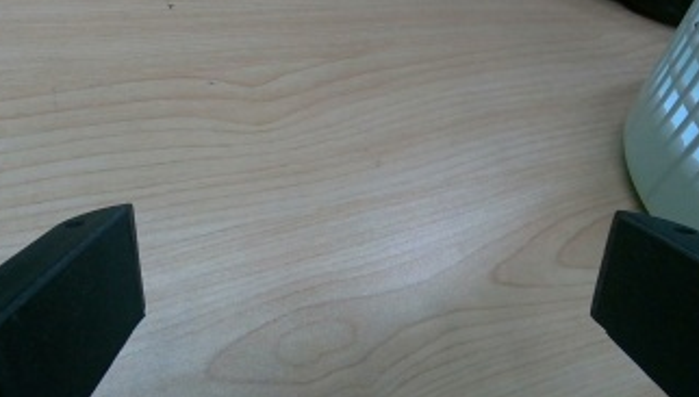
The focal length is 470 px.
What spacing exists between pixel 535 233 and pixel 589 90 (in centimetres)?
11.4

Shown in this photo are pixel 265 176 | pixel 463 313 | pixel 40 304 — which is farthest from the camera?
pixel 265 176

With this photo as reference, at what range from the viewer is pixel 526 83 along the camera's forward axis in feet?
0.810

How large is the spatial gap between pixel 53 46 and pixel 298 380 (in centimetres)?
18.3

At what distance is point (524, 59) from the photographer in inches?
10.28

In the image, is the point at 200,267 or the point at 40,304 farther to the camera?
the point at 200,267

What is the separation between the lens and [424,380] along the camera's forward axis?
137 mm

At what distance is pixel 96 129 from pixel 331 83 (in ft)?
0.334

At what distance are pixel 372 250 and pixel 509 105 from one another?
4.54 inches

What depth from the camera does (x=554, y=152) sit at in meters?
0.214

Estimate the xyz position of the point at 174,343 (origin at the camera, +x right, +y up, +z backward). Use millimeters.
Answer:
(-50, -42, -131)

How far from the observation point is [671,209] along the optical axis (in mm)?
184

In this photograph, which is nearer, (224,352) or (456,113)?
(224,352)

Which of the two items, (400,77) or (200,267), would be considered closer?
(200,267)

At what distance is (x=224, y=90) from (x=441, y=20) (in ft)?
0.457

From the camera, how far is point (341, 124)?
202mm

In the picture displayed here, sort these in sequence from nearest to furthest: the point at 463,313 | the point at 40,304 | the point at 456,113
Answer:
the point at 40,304 → the point at 463,313 → the point at 456,113

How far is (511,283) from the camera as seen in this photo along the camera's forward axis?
16.5cm

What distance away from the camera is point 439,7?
0.284m

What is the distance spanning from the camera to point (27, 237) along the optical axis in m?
0.143

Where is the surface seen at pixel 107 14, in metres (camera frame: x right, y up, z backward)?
(-0.119, 0.091, -0.225)

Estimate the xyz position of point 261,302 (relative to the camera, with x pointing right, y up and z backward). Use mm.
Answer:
(-27, -32, -144)

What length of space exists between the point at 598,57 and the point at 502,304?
18.9 centimetres
